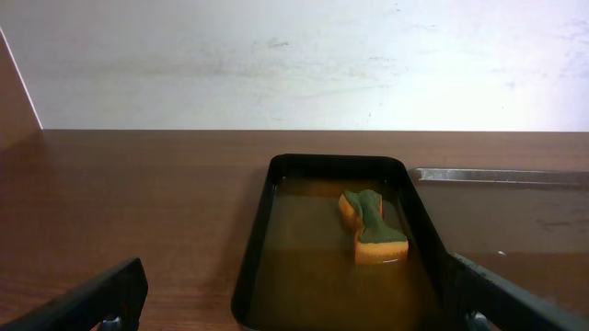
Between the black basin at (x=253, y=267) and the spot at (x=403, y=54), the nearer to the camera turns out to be the black basin at (x=253, y=267).
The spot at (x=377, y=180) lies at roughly 44.5 cm from the camera.
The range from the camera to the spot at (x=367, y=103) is 60.7 cm.
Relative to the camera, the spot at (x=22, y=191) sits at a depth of 44.0 cm.
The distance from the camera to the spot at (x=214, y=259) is 32.4 cm.
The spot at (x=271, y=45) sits 55.7 cm from the camera.
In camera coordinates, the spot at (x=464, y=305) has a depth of 8.3 cm.
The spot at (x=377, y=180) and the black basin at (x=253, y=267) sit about 23.4 cm from each other.
